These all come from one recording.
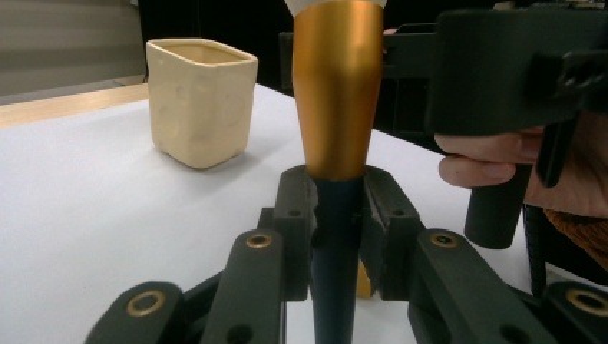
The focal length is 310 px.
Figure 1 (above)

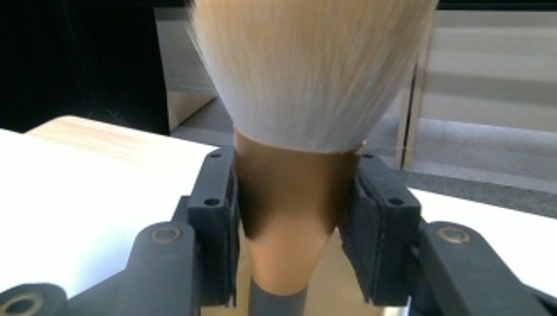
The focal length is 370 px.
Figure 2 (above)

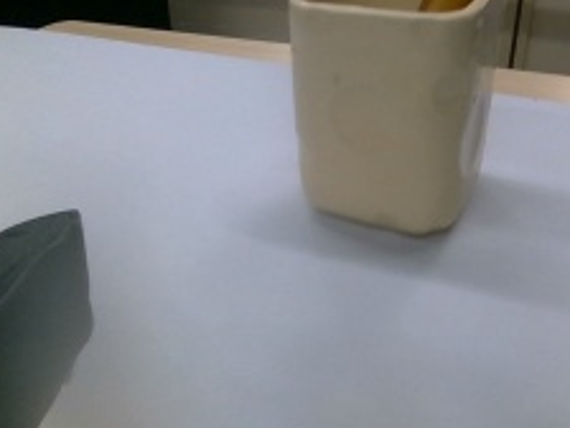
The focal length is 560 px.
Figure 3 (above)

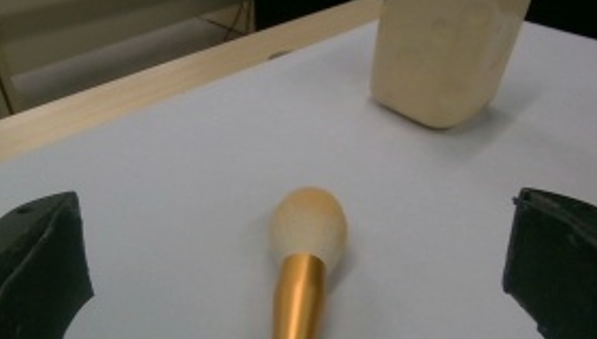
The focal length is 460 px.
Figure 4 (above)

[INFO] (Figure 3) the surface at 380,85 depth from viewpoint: 22 centimetres
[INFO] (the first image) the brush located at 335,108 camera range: 7 centimetres
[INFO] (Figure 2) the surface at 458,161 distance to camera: 145 centimetres
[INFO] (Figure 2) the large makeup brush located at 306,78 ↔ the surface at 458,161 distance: 155 centimetres
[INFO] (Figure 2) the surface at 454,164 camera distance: 147 centimetres
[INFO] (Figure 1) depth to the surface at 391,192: 8 centimetres
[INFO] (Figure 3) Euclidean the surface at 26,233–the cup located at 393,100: 17 centimetres
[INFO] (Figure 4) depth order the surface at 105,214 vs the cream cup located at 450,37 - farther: the cream cup located at 450,37
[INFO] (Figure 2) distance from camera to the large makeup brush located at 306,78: 7 centimetres
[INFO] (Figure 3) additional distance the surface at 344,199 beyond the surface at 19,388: 20 centimetres
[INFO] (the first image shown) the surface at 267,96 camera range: 54 centimetres
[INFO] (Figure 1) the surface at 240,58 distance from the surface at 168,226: 18 centimetres
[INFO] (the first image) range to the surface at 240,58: 32 centimetres
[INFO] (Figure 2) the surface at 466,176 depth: 146 centimetres
